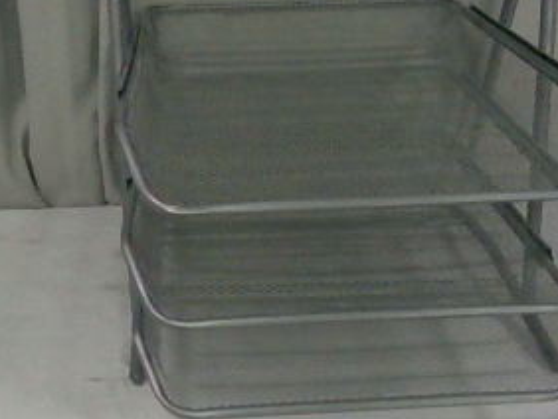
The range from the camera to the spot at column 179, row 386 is 20.8 inches.
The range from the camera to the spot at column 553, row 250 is 20.1 inches.
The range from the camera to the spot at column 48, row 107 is 27.0 inches.
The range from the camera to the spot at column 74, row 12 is 25.7 inches.
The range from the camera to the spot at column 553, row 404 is 20.9 inches.
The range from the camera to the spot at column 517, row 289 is 24.0 inches.
